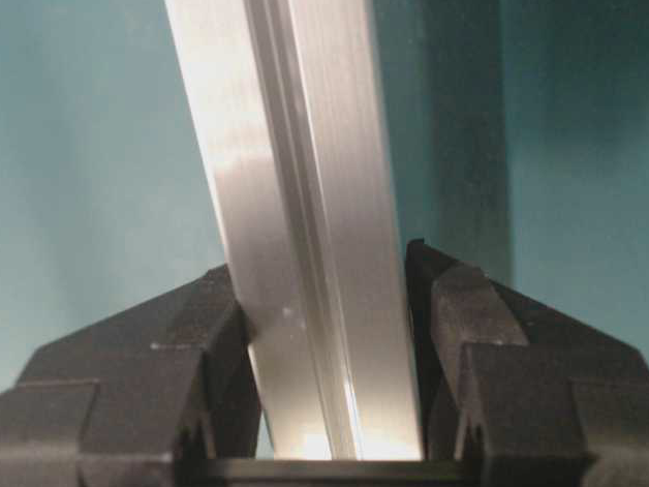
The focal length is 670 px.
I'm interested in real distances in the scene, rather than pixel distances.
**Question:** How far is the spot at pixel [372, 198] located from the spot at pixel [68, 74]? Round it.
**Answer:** 11 cm.

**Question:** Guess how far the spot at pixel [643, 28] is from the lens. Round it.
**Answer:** 16 cm.

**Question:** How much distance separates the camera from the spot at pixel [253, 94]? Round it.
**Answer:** 11 cm.

